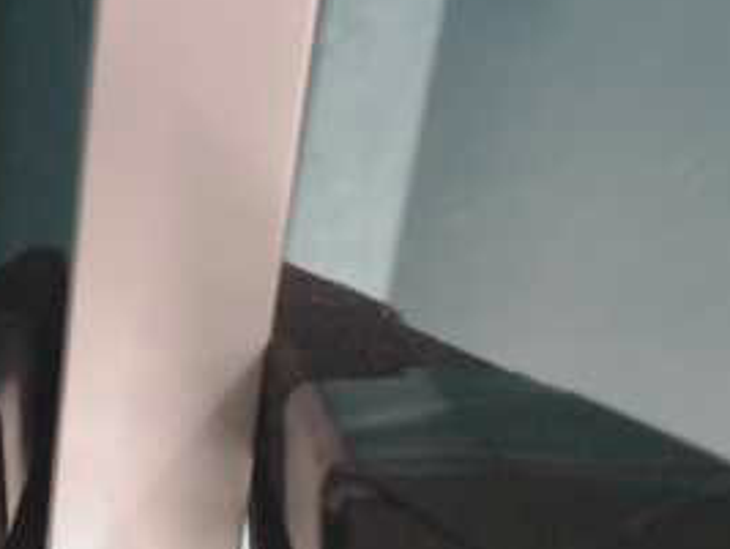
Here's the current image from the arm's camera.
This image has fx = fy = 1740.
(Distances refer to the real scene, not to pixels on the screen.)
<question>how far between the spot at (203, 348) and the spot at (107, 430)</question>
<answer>around 1.0 centimeters</answer>
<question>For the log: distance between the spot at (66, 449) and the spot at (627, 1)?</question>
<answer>around 8.7 centimeters</answer>
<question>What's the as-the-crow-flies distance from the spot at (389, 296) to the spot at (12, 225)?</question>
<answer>around 4.2 centimeters</answer>
